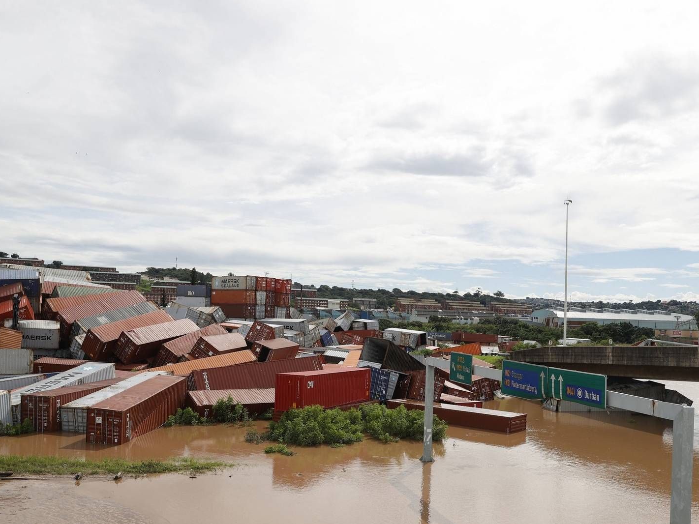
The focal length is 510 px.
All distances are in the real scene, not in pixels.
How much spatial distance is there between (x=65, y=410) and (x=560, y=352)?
3456 centimetres

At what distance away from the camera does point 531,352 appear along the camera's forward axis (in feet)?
144

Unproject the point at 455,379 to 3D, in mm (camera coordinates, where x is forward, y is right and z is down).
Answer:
(23641, 4905, 5454)

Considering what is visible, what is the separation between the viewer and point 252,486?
64.5 feet

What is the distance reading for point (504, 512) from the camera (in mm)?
18109

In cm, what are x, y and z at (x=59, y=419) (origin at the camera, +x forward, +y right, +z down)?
(2582, -1459, 794)

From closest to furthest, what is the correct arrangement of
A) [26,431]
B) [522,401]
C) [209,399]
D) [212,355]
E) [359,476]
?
[359,476] < [26,431] < [209,399] < [212,355] < [522,401]

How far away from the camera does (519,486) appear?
69.9 ft

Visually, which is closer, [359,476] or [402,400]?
[359,476]

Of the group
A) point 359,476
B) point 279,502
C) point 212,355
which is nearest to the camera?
point 279,502

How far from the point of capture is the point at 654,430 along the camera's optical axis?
35.8 meters

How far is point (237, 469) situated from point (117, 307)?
1230 inches

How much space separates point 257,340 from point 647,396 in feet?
110

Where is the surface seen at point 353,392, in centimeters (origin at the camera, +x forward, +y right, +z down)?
(3219, 25, 822)

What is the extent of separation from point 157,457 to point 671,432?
1322 inches

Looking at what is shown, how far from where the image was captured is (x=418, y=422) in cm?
2802

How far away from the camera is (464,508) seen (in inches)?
717

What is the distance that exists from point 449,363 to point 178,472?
42.0 ft

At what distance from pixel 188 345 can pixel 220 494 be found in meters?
23.3

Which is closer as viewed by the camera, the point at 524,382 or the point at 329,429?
the point at 524,382

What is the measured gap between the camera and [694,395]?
2178 inches

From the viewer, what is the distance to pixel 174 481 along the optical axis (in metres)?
19.5

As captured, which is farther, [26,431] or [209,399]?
[209,399]
